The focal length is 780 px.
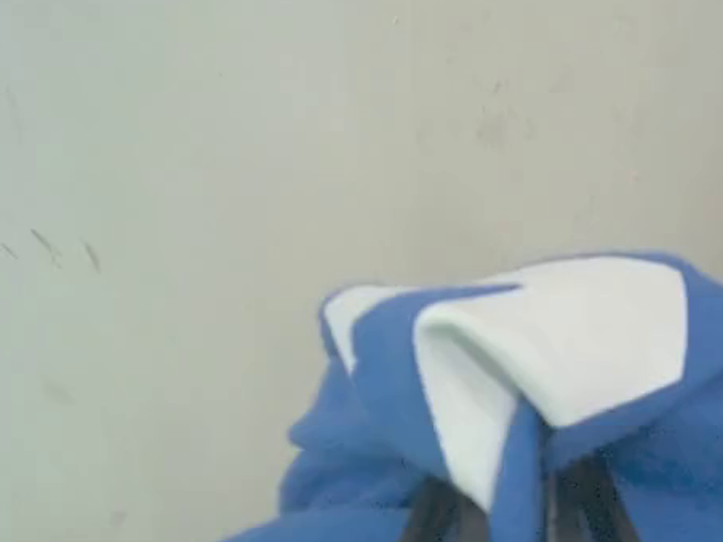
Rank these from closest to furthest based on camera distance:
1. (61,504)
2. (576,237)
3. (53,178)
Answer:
(53,178) → (61,504) → (576,237)

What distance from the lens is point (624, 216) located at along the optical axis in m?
0.63

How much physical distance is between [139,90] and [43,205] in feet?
0.21

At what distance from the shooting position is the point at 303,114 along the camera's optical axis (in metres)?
0.43

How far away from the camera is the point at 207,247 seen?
42.7cm

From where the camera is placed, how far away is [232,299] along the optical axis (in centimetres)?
44.4

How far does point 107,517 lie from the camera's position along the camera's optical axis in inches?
17.54

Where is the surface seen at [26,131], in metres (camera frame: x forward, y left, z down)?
(0.363, 0.131, -0.054)

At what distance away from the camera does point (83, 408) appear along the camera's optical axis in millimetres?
418

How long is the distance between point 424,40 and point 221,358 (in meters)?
0.21

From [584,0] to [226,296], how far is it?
0.974 feet

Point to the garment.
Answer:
(707, 507)

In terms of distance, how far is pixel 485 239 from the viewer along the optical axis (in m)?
0.54

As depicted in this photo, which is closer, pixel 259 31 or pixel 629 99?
pixel 259 31

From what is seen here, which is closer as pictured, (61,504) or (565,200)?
(61,504)

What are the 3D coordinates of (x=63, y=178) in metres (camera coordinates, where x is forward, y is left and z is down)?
(0.377, 0.123, -0.037)

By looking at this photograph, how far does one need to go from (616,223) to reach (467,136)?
19.4 cm

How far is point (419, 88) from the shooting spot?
0.47 meters
